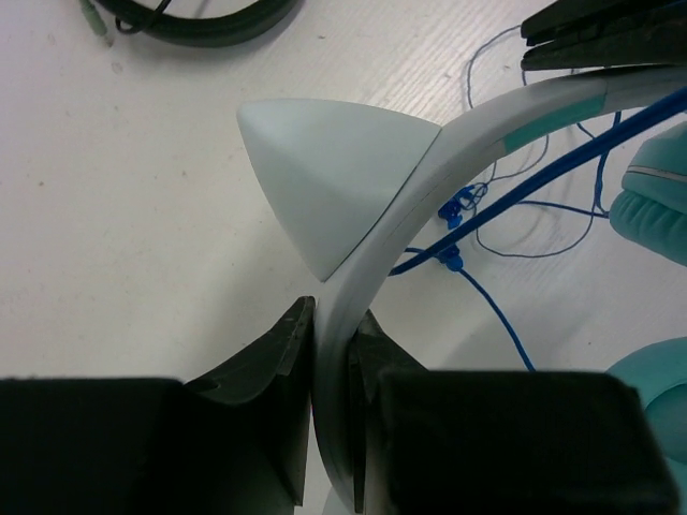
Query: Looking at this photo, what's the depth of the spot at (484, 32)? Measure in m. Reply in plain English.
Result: The distance from the camera to the spot at (484, 32) is 0.281 meters.
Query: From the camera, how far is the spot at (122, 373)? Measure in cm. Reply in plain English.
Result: In camera coordinates, the spot at (122, 373) has a depth of 31.3 centimeters.
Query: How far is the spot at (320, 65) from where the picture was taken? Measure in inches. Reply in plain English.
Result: The camera is separated from the spot at (320, 65) by 11.1 inches.
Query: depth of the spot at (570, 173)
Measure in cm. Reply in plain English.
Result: The spot at (570, 173) is at a depth of 29.5 centimeters.
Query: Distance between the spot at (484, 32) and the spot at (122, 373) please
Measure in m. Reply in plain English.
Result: The distance separating the spot at (484, 32) and the spot at (122, 373) is roughly 0.356 meters.
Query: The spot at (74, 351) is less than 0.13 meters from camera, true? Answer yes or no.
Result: no
